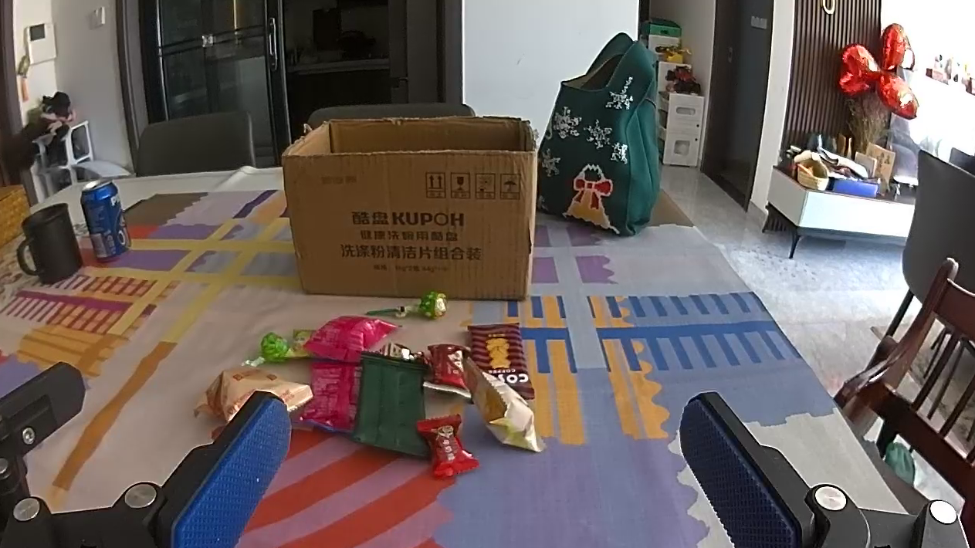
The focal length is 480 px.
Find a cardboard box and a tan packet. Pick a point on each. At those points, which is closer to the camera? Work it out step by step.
Cardboard box: pixel (414, 215), depth ≈ 42.3 cm
Tan packet: pixel (506, 407), depth ≈ 26.6 cm
Depths: 26.6 < 42.3
Answer: tan packet
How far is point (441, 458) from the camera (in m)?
0.280
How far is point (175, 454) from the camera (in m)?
0.267
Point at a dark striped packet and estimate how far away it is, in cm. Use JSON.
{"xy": [497, 351], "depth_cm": 38.0}
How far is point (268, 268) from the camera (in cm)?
52.2
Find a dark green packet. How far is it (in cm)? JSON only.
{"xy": [391, 404], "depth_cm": 31.5}
